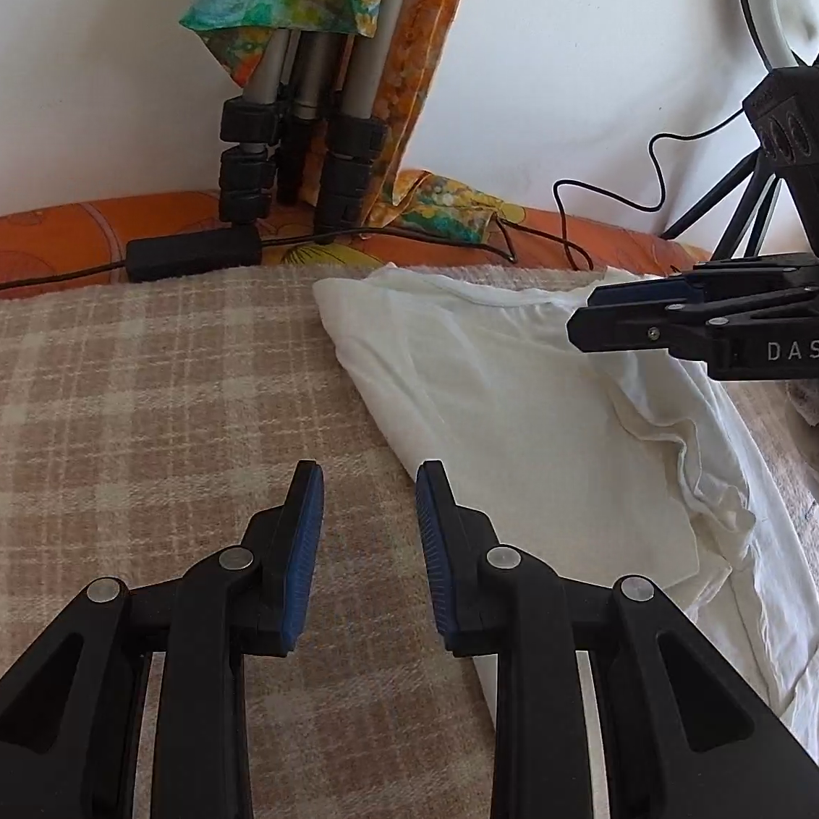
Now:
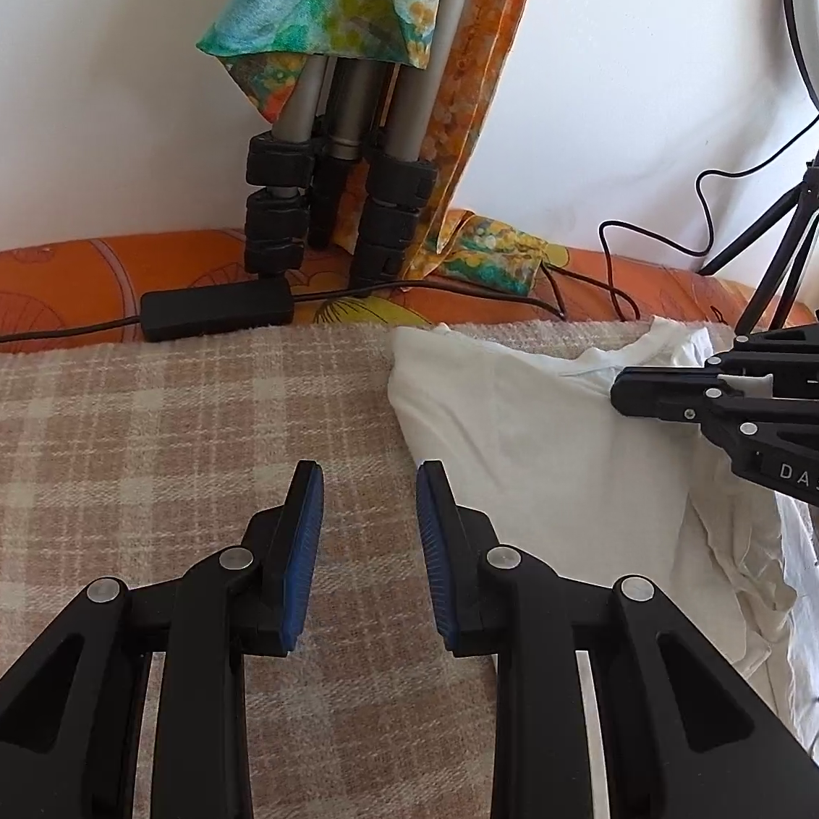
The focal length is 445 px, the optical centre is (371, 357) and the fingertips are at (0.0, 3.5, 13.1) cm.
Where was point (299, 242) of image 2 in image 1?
[268, 192]
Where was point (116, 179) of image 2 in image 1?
[104, 146]
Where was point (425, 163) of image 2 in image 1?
[378, 120]
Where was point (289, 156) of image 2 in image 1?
[257, 115]
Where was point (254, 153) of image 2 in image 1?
[226, 114]
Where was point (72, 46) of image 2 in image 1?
[67, 28]
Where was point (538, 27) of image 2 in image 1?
[487, 5]
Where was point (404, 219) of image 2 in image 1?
[359, 170]
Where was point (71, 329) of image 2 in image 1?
[62, 275]
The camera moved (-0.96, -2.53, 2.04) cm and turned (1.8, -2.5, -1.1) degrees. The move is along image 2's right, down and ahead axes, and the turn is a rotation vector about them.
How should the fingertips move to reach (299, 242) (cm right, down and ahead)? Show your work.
In image 1: (268, 192)
Lens distortion: too large to triangulate
Estimated depth ~ 19.3 cm
Right of the camera ~ -3.2 cm
Down from the camera ~ -5.2 cm
Offset = (right, down, depth) - fingertips = (-3.2, -5.2, 19.3) - (0.0, 3.5, 13.1) = (-3.2, -8.7, 6.2) cm
Between the fingers? no
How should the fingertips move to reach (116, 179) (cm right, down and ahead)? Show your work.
In image 1: (104, 146)
Lens distortion: too large to triangulate
Estimated depth ~ 19.7 cm
Right of the camera ~ -13.7 cm
Down from the camera ~ -9.6 cm
Offset = (right, down, depth) - fingertips = (-13.7, -9.6, 19.7) - (0.0, 3.5, 13.1) = (-13.7, -13.1, 6.6) cm
Between the fingers? no
